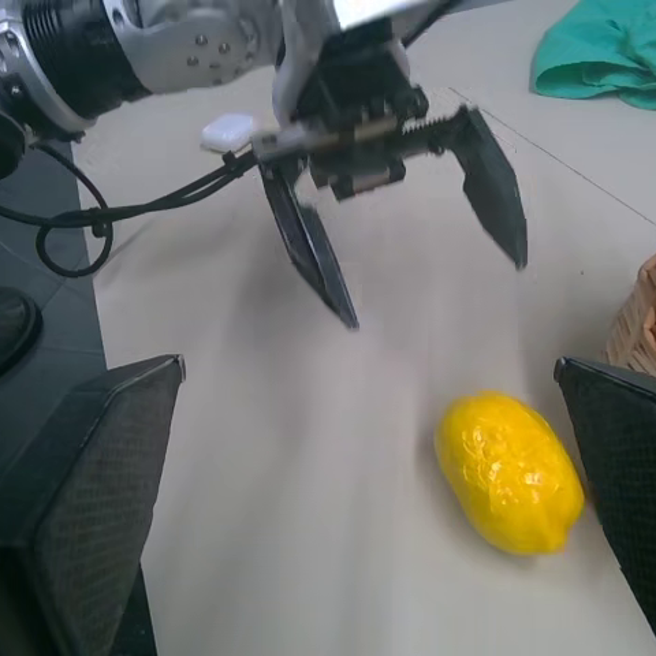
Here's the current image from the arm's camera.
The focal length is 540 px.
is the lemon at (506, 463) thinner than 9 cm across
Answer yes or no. Yes.
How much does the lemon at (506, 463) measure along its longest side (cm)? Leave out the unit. 6.9
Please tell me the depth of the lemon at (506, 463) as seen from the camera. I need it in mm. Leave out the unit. 213
